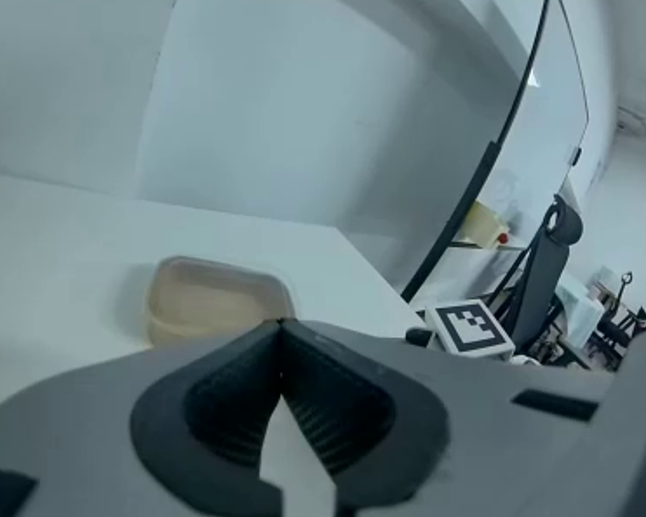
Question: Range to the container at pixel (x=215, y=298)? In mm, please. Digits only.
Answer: 325

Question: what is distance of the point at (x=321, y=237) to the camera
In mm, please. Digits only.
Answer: 641

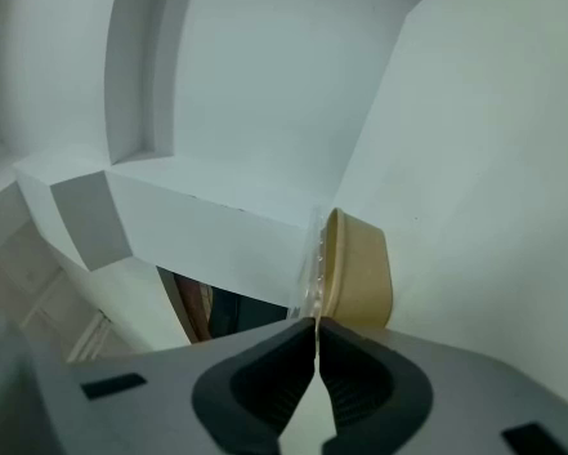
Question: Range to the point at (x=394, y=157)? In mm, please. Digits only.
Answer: 171

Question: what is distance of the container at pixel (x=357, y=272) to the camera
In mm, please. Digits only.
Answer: 120

